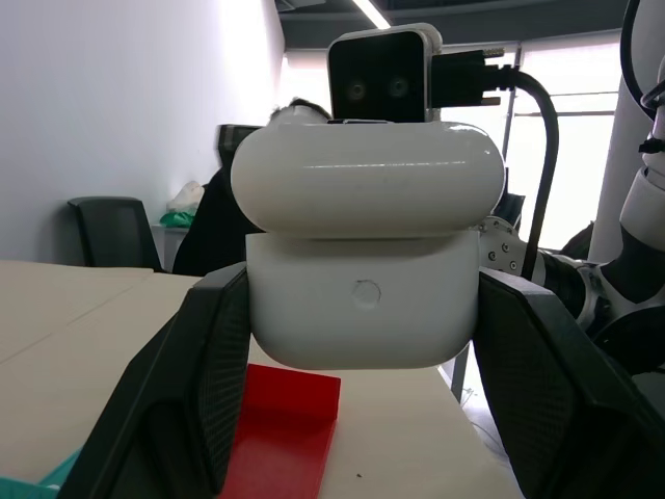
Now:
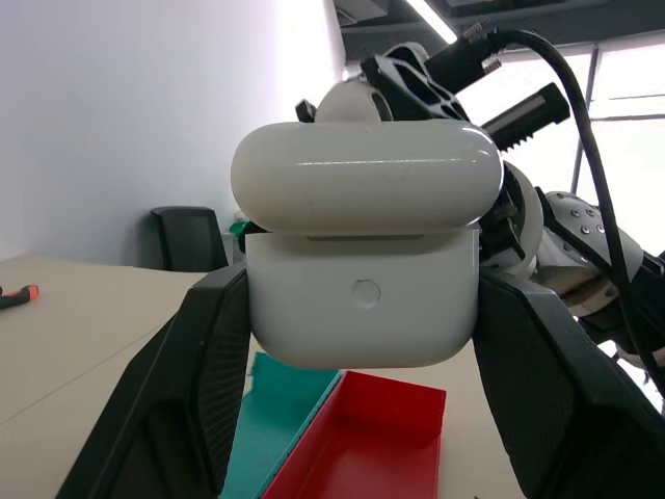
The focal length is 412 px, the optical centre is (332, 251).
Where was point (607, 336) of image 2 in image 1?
hidden
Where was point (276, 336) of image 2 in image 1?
on the gripper
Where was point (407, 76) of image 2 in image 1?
moved
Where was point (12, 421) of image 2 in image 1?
out of view
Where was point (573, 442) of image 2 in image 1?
on the gripper
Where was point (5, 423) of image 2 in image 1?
out of view
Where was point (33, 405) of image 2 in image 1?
out of view
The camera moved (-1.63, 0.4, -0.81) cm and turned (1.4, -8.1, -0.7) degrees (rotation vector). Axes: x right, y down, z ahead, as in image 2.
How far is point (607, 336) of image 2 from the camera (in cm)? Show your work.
Match in image 1: hidden, so can't triangulate
Depth ≈ 25.3 cm
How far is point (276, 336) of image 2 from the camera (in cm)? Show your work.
Match in image 1: it moves with the camera, so can't triangulate
Depth ≈ 8.8 cm
